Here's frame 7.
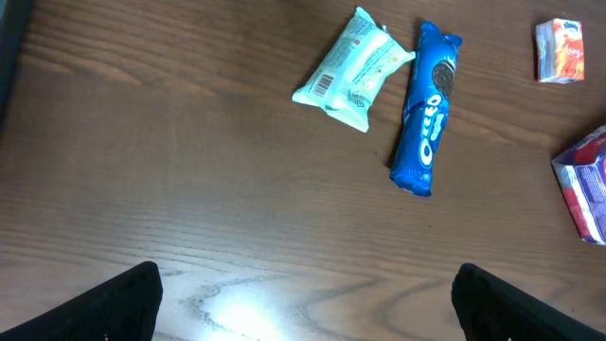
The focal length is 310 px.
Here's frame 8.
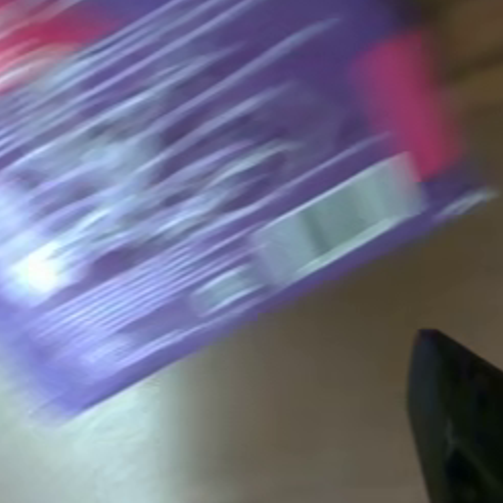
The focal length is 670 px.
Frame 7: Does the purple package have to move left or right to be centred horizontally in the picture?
left

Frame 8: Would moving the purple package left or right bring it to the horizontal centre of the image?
right

